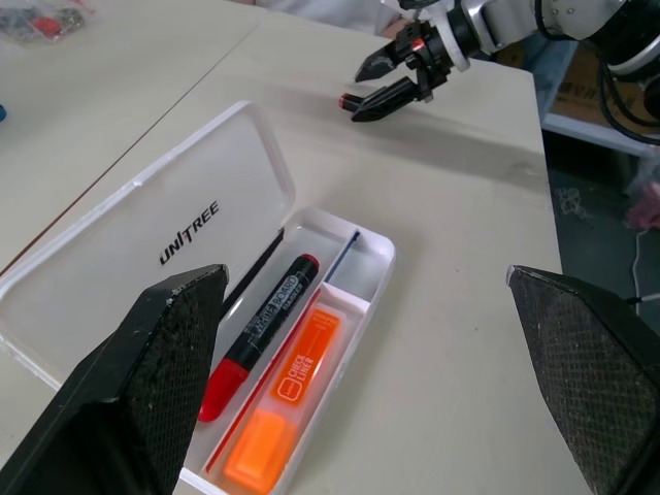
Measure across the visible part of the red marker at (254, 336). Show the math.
Real size ~ 1.7 cm
Opposite edges: (243, 329), (266, 345)
Apparent size = sqrt((266 - 243)**2 + (345 - 329)**2) = 28 px
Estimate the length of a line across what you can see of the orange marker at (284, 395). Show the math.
Real size ~ 3.0 cm
Opposite edges: (267, 387), (313, 411)
Apparent size = sqrt((313 - 267)**2 + (411 - 387)**2) = 52 px
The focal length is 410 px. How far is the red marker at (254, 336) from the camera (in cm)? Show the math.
Distance = focal length * real size / apparent size = 410 * 1.7 / 28 = 24.9 cm
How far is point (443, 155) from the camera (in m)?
0.42
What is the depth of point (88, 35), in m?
0.49
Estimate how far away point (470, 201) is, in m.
0.37
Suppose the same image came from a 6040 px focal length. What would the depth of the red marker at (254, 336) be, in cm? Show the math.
Distance = focal length * real size / apparent size = 6040 * 1.7 / 28 = 366.7 cm
